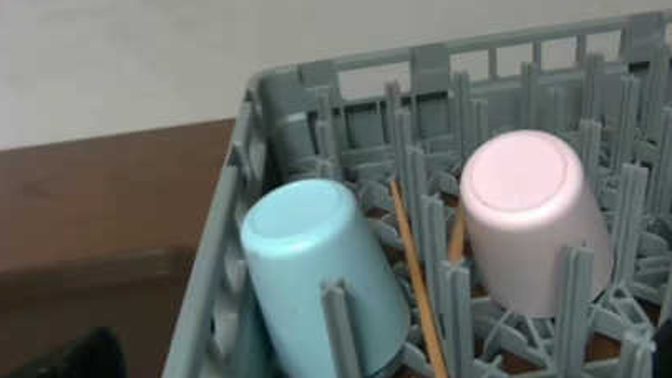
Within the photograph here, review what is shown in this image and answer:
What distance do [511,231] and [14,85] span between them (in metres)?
0.596

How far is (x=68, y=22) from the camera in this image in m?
0.580

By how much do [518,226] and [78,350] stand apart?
18.5 centimetres

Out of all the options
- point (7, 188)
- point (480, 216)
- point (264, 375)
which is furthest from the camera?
point (7, 188)

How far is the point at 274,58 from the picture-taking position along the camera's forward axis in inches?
23.52

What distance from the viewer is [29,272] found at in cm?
42.2

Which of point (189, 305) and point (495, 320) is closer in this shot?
point (189, 305)

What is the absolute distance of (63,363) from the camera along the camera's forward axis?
0.269 ft

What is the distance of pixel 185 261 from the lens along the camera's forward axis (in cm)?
39.8

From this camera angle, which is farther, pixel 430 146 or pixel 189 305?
pixel 430 146

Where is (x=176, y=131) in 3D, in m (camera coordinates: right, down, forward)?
(-0.178, -0.065, 0.622)

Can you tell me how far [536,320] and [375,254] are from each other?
0.090 metres

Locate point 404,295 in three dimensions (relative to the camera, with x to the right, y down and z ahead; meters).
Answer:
(0.040, 0.062, 0.313)

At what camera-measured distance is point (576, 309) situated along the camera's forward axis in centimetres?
22.9

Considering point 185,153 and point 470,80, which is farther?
point 185,153

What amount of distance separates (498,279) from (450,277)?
0.037 meters

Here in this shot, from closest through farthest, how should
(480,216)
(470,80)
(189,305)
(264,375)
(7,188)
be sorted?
(189,305)
(480,216)
(264,375)
(470,80)
(7,188)

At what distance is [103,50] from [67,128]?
111 millimetres

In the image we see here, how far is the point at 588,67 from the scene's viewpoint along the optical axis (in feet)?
1.430

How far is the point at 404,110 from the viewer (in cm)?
46.0

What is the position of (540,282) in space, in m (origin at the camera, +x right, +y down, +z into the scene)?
(0.095, 0.043, 0.244)

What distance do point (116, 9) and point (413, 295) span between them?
45.3 cm

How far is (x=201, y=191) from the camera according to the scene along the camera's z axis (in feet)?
1.629
